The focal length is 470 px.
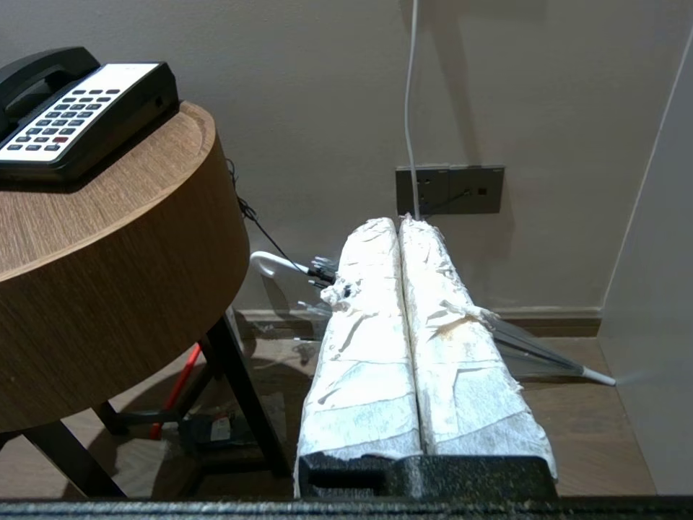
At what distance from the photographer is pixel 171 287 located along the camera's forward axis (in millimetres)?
420

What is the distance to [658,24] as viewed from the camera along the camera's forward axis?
1.878 ft

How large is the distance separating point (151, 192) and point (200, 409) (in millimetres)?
610

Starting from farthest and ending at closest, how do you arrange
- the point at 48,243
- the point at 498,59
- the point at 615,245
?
the point at 615,245 > the point at 498,59 > the point at 48,243

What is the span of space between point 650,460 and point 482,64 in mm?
641

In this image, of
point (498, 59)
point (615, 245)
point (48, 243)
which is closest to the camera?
point (48, 243)

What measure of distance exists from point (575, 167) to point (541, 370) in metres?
0.366

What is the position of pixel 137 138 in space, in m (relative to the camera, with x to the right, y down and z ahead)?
(-0.226, -0.131, 0.507)

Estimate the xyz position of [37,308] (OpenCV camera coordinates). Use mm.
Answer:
(-228, 36, 346)

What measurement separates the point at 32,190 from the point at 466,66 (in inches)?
21.01

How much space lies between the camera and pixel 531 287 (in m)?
0.891

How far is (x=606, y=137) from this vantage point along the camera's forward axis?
67.4 centimetres

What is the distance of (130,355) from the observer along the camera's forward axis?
412 millimetres

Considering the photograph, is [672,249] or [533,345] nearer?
[672,249]

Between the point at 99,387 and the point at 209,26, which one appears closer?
the point at 99,387

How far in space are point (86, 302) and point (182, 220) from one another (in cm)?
10.1

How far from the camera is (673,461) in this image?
629mm

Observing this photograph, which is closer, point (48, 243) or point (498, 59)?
point (48, 243)

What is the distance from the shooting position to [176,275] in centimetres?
42.2

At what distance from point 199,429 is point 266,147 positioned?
0.518m

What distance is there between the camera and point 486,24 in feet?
1.950

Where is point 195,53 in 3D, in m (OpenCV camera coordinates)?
(-0.213, -0.291, 0.660)

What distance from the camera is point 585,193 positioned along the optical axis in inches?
29.08
